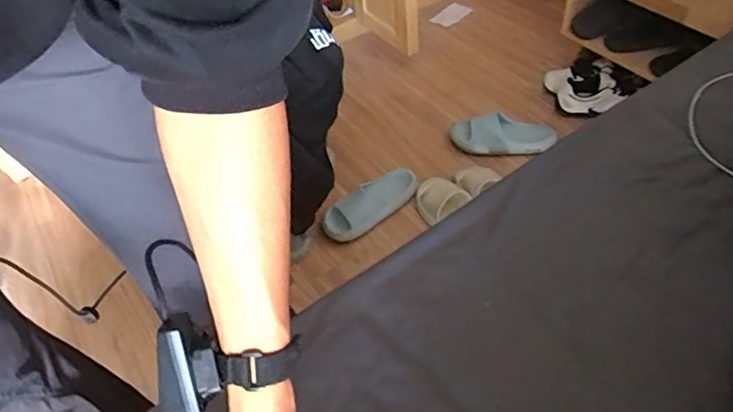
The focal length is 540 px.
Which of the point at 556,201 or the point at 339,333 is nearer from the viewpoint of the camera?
the point at 339,333

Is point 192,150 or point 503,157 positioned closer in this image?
point 192,150

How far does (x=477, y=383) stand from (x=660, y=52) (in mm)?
1048

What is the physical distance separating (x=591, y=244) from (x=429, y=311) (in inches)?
9.45

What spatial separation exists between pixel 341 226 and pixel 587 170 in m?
0.62

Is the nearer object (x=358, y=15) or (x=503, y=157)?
(x=503, y=157)

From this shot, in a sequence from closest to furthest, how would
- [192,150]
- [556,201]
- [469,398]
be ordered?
[192,150]
[469,398]
[556,201]

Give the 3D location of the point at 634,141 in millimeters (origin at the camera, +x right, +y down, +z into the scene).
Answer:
(400, -96, 813)

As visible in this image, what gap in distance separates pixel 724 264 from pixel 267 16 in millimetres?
633

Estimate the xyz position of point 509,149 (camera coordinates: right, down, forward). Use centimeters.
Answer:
(36.6, -14.4, 139.2)

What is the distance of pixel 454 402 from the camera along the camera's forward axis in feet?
1.87

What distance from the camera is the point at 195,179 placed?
0.35 meters

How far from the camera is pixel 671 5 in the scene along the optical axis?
3.856 feet

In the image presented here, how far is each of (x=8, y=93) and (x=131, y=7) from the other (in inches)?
12.09

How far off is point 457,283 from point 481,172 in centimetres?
68.9

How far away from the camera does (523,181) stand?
80.0 centimetres

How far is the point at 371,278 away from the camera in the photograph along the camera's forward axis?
0.72 m

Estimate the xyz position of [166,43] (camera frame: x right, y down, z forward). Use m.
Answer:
(-0.105, -0.085, 0.285)

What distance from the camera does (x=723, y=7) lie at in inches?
42.26

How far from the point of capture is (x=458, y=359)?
2.016ft

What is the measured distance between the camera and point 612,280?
2.221 feet

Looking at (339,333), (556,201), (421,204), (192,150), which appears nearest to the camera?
(192,150)

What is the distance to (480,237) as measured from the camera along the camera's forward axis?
74.5 cm
